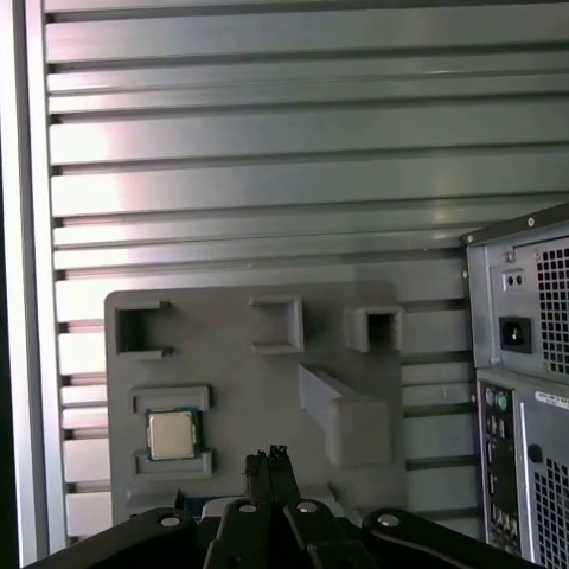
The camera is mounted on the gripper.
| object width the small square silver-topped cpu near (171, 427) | 3.3 centimeters |
